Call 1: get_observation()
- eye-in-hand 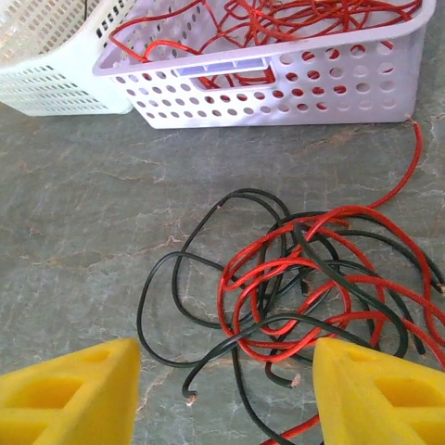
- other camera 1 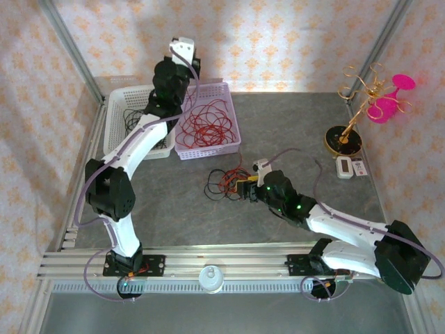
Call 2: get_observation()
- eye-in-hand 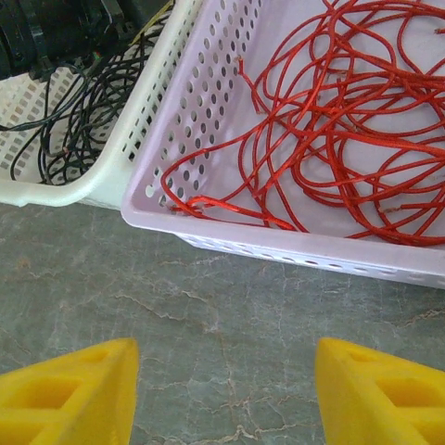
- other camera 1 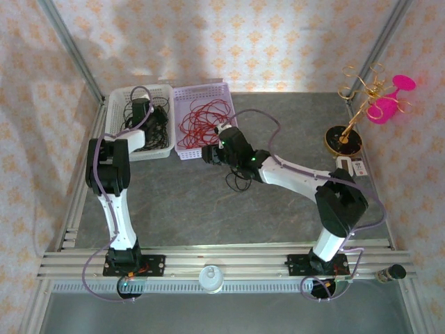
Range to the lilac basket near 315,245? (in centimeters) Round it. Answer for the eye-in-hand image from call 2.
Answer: roughly 17 centimeters
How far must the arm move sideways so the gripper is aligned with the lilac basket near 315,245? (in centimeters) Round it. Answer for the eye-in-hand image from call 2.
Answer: right: 4 centimeters
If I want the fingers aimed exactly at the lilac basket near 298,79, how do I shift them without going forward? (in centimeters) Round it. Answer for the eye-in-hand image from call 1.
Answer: right: 5 centimeters, up: 5 centimeters
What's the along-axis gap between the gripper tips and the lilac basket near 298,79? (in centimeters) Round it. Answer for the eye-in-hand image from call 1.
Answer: roughly 19 centimeters
